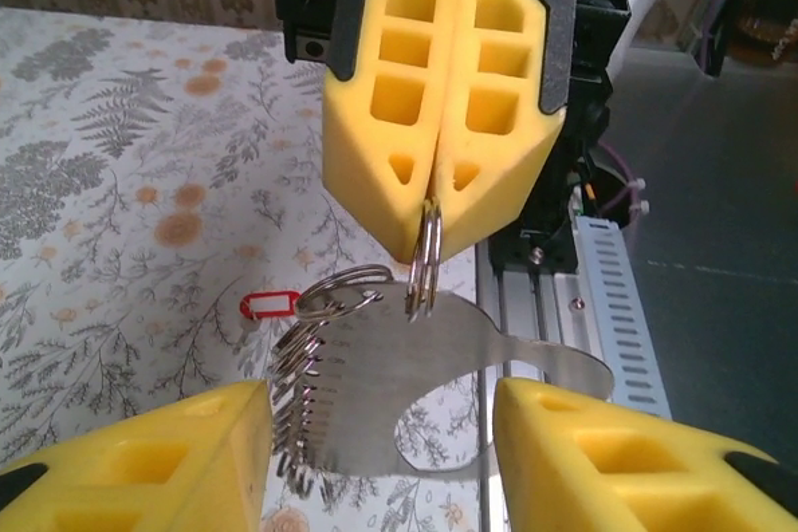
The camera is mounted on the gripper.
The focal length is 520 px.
If an outpainting tool extended the scene outward past the curved cut-out at x=447, y=426, away from the tiny bright red oblong key at x=268, y=306, which border would grow, left or right?
right
Which side edge of the image is the tiny bright red oblong key at x=268, y=306 not nearer to than the curved cut-out at x=447, y=426, right or left?
right
